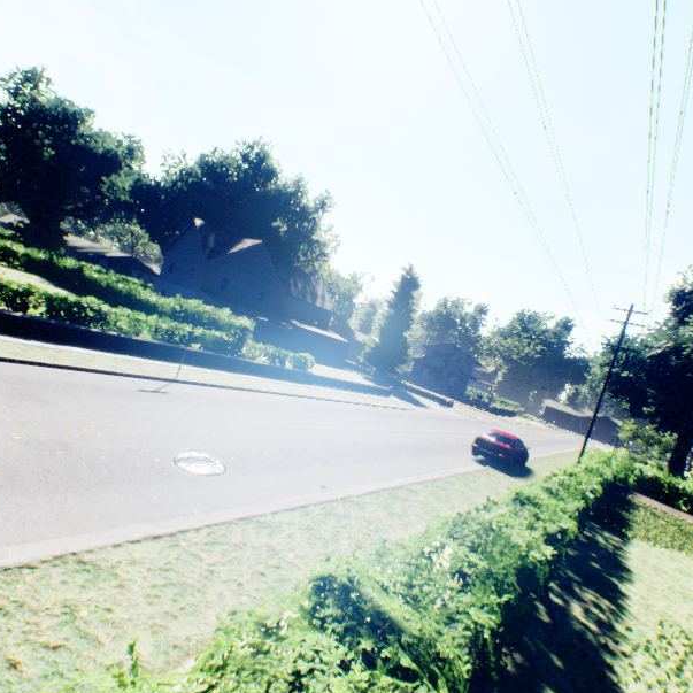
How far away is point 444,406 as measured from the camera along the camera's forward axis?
41919 millimetres

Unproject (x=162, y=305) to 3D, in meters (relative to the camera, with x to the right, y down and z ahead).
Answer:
(-13.04, -2.94, 26.37)

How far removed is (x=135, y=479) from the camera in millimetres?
6694

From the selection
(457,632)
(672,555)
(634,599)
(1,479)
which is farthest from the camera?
(672,555)

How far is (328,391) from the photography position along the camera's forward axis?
78.9 ft

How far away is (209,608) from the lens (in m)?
4.32

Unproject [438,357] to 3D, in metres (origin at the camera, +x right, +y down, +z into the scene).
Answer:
(17.00, 2.13, 67.51)

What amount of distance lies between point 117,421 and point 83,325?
26.3 feet

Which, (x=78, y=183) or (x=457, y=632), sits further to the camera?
(x=78, y=183)

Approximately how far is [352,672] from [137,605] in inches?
123

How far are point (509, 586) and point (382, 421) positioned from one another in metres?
15.8

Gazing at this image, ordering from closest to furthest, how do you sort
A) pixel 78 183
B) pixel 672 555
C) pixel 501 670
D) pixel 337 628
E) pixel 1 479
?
pixel 337 628, pixel 501 670, pixel 1 479, pixel 672 555, pixel 78 183

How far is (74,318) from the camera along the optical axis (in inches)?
588

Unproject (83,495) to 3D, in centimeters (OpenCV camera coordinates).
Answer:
(-409, 232, 579)

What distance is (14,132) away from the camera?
56495mm

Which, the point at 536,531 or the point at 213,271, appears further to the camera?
the point at 213,271

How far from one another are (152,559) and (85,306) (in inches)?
541

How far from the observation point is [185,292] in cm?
4011

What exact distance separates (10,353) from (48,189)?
2787 inches

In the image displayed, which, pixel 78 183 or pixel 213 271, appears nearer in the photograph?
pixel 213 271

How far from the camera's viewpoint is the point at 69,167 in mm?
60711

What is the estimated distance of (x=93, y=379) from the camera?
11413 millimetres

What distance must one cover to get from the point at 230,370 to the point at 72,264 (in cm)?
2869
